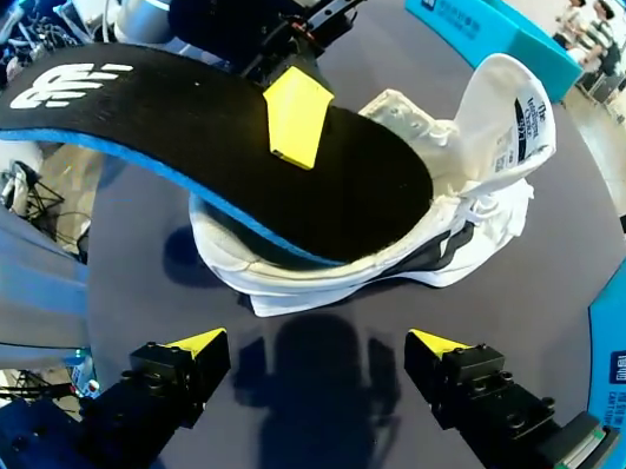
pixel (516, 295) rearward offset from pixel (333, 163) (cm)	9
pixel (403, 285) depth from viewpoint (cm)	20
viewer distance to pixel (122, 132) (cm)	5
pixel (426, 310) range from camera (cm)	19
